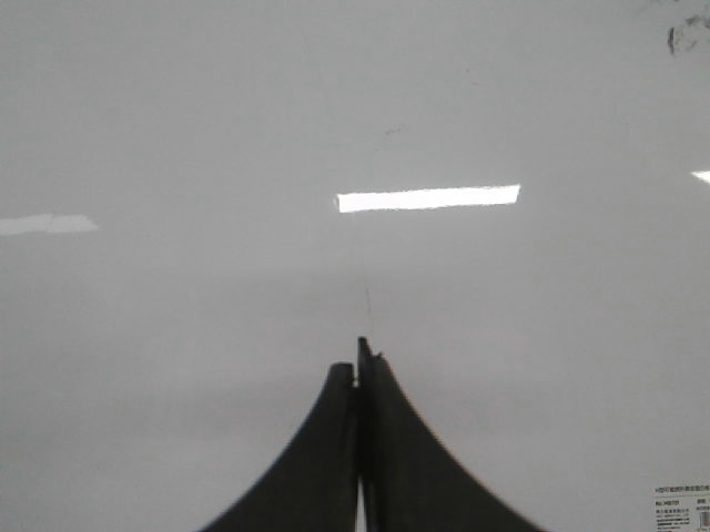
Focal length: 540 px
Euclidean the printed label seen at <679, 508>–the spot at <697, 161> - 0.18 meters
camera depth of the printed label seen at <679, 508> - 0.28 meters
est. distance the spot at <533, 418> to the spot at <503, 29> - 0.21 meters
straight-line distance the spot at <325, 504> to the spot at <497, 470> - 0.25 meters
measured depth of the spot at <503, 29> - 0.31 meters
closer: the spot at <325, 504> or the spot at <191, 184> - the spot at <325, 504>
